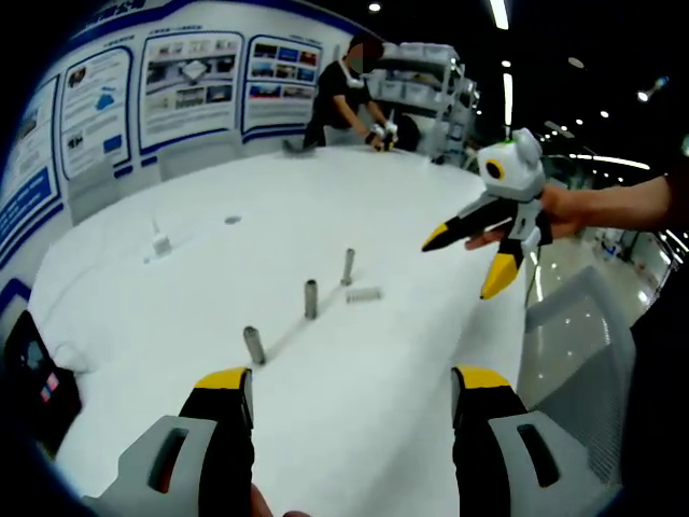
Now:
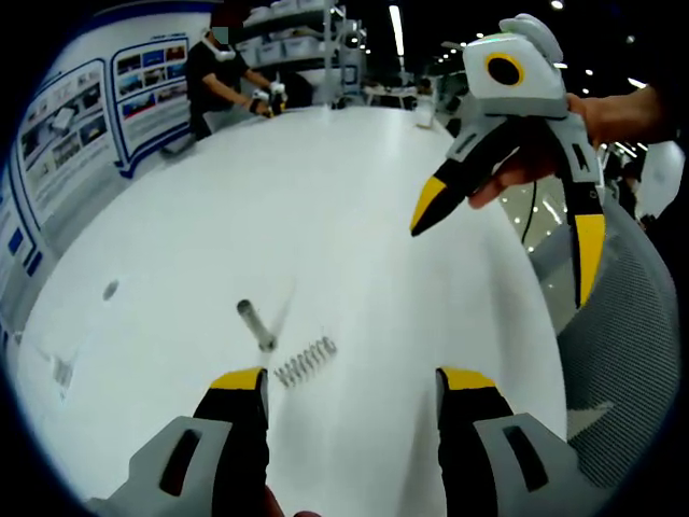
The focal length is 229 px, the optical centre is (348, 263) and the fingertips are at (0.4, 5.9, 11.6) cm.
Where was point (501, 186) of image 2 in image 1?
[485, 240]
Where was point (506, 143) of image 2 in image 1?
[498, 214]
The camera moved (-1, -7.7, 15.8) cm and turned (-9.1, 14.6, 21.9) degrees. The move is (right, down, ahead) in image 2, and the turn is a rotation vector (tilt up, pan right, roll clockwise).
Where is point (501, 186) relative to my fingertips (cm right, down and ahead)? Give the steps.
In image 1: (485, 240)
Lens distortion: too large to triangulate
Depth: about 15.2 cm
Right of the camera: about 12.8 cm
Down from the camera: about -6.4 cm
Offset = (right, down, depth) - fingertips = (12.8, -6.4, 15.2) - (0.4, 5.9, 11.6) = (12.4, -12.3, 3.6) cm
Between the fingers? no
